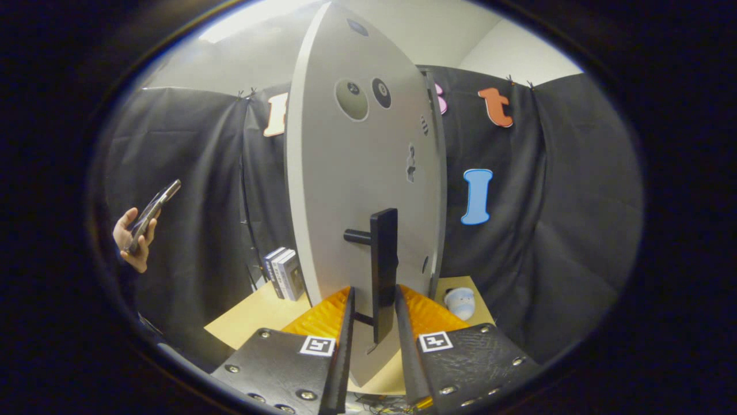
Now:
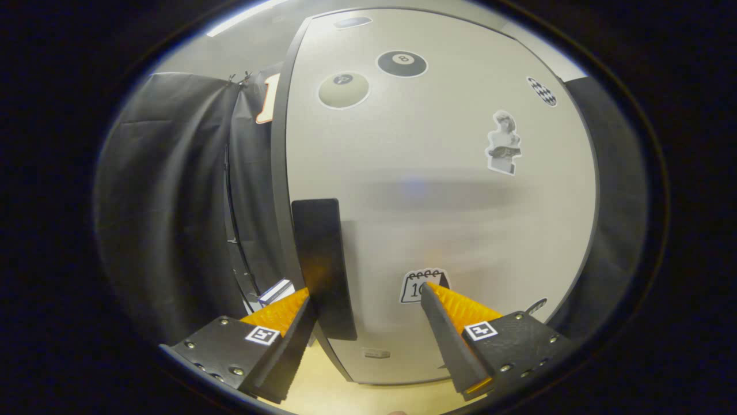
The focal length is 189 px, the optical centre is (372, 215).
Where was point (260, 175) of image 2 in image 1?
[267, 173]
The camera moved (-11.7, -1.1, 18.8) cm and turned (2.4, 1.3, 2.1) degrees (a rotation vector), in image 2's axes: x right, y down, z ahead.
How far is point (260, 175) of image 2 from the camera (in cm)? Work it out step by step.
Same point in image 1: (267, 173)
Lens distortion: too large to triangulate
Depth by eye ≈ 60.8 cm
